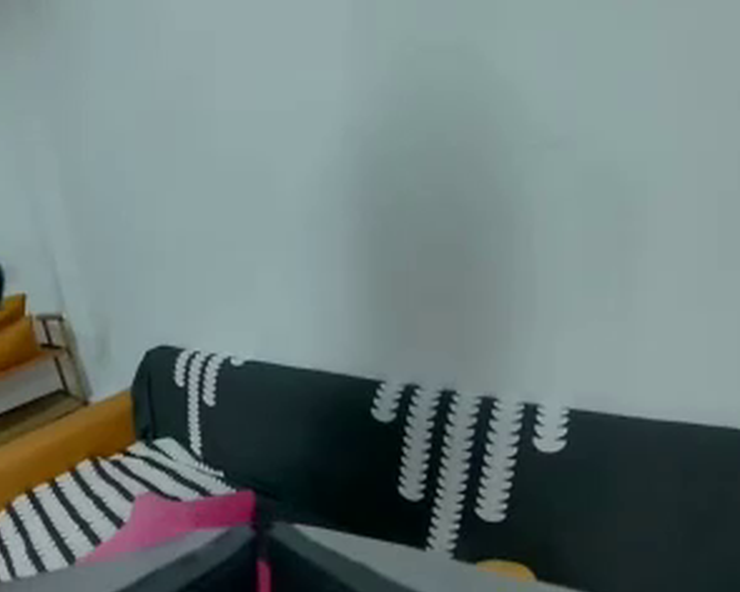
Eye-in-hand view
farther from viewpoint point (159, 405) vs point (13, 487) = point (159, 405)
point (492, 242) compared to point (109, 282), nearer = point (492, 242)
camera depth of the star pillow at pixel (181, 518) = 21 inches
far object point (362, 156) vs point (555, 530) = point (362, 156)
